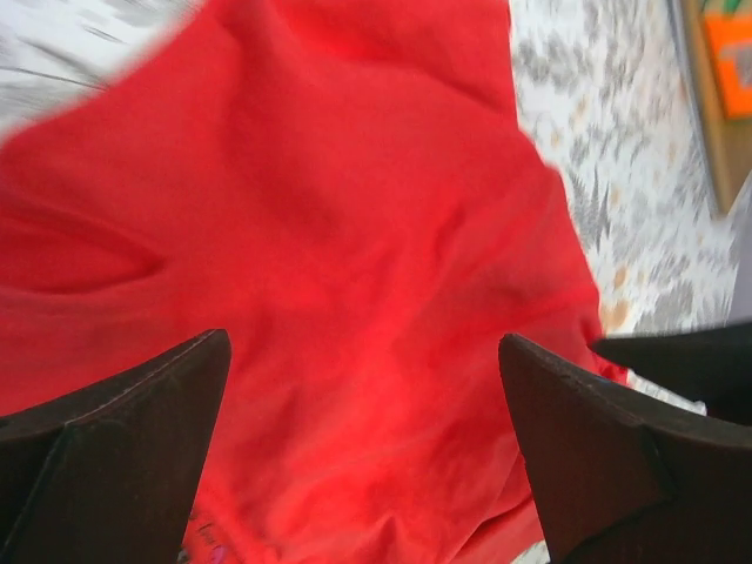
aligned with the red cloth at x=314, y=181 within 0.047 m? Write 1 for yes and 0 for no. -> 1
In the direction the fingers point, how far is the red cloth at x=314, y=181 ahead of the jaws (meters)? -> 0.092 m from the fingertips.
